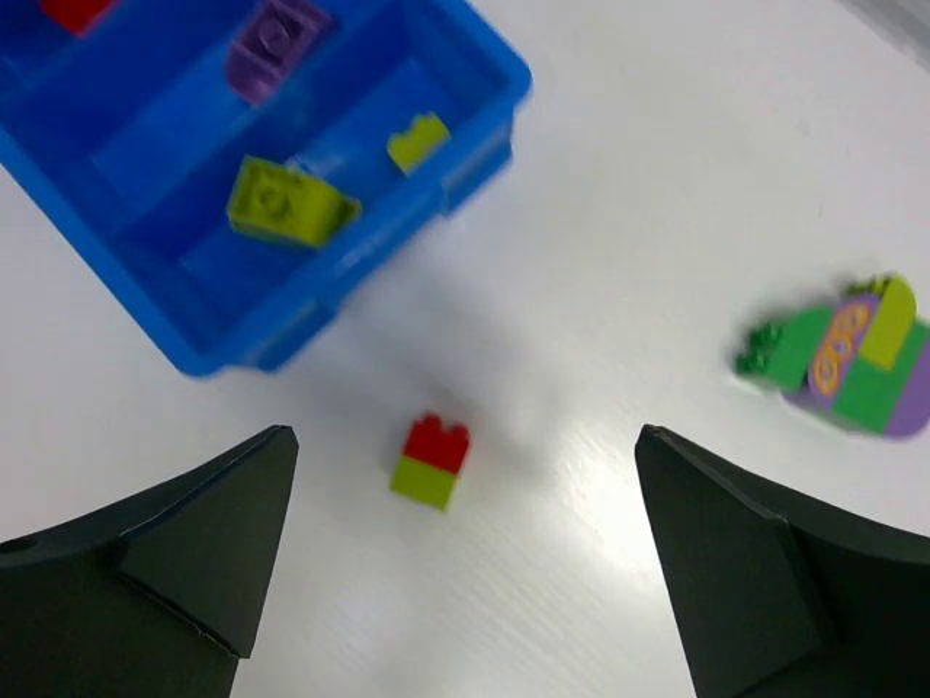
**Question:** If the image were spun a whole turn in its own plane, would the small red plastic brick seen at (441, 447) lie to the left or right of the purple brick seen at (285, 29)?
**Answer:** right

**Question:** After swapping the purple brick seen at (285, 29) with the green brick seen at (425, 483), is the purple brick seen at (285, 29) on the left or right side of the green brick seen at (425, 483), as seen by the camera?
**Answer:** right

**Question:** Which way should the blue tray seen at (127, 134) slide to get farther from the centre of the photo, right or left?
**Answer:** left

